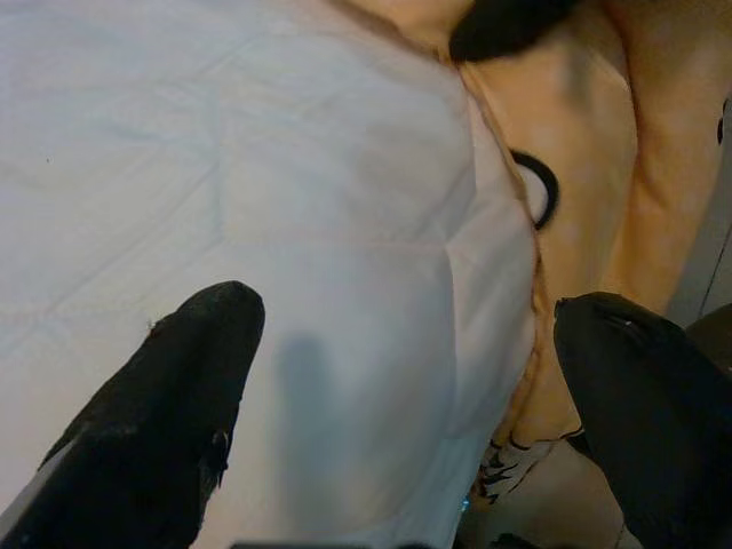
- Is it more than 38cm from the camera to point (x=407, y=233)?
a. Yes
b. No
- b. No
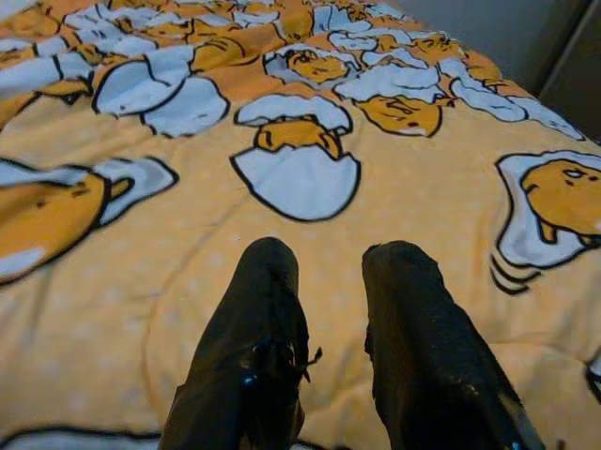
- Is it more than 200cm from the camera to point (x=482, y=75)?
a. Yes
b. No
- b. No
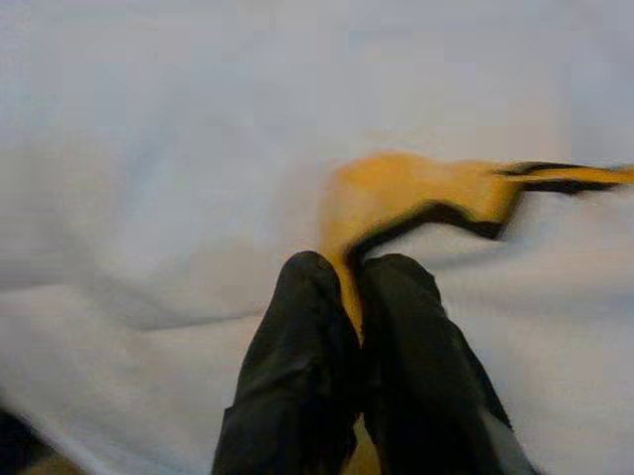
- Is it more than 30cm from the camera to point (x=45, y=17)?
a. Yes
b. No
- b. No
